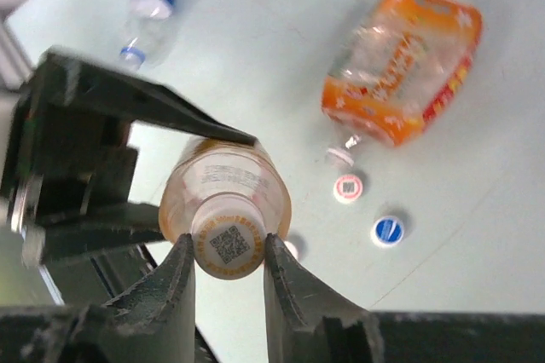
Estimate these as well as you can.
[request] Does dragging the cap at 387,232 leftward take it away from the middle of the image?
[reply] no
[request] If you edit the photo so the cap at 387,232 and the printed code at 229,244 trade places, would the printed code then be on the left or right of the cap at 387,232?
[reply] right
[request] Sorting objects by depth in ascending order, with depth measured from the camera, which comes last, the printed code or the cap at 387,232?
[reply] the cap
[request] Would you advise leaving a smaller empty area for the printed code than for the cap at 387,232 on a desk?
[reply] yes
